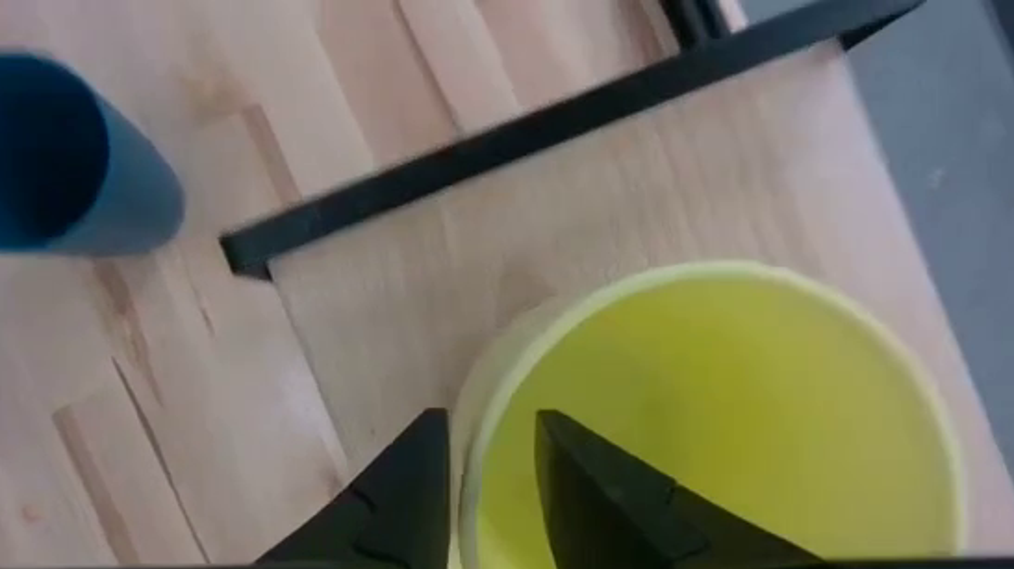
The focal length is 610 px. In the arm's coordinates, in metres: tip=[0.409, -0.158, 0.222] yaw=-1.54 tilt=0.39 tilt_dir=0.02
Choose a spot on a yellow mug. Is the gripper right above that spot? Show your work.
Yellow mug: pixel (768, 419)
Going straight down, the gripper lands at: (506, 436)
Error right in the image: about 0.066 m
Error up in the image: about -0.001 m
Image right, in the arm's axes = (cos(yaw), sin(yaw)) = (cos(-1.54), sin(-1.54)) = (0.031, -1.000)
Image up, in the arm's axes = (-sin(yaw), cos(yaw)) = (1.000, 0.031)
Move = error right * image right + error up * image up = 0.066 * (0.031, -1.000) + (-0.001) * (1.000, 0.031) = (0.001, -0.066) m
Goal = tip + move = (0.409, -0.158) + (0.001, -0.066) = (0.410, -0.224) m
Distance to move = sqrt(0.001^2 + (-0.066)^2) = 0.066 m
Lined up (within 0.02 m)? 0.066 >= 0.02, so no
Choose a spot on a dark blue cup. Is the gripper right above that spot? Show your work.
Dark blue cup: pixel (41, 177)
Going straight down, the gripper lands at: (506, 436)
Error right in the image: about -0.209 m
Error up in the image: about 0.099 m
Image right, in the arm's axes = (cos(yaw), sin(yaw)) = (cos(-1.54), sin(-1.54)) = (0.031, -1.000)
Image up, in the arm's axes = (-sin(yaw), cos(yaw)) = (1.000, 0.031)
Move = error right * image right + error up * image up = -0.209 * (0.031, -1.000) + 0.099 * (1.000, 0.031) = (0.093, 0.212) m
Goal = tip + move = (0.409, -0.158) + (0.093, 0.212) = (0.502, 0.054) m
Distance to move = sqrt(0.093^2 + 0.212^2) = 0.232 m
Lined up (within 0.02 m)? 0.232 >= 0.02, so no
